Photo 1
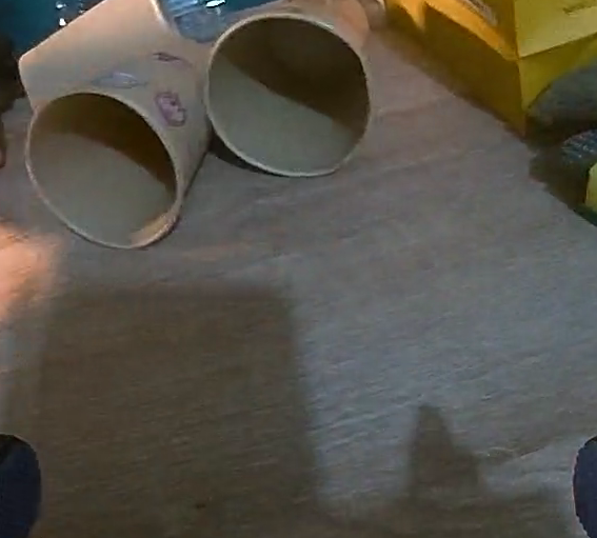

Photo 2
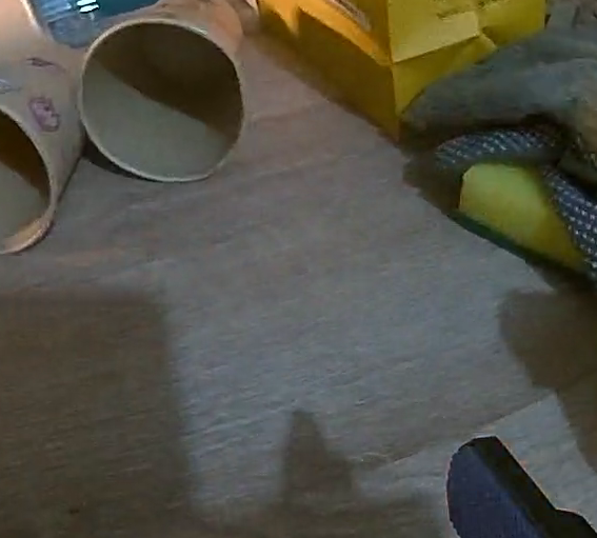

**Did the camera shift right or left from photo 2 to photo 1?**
left

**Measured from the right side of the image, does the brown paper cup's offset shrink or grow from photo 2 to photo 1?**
shrink

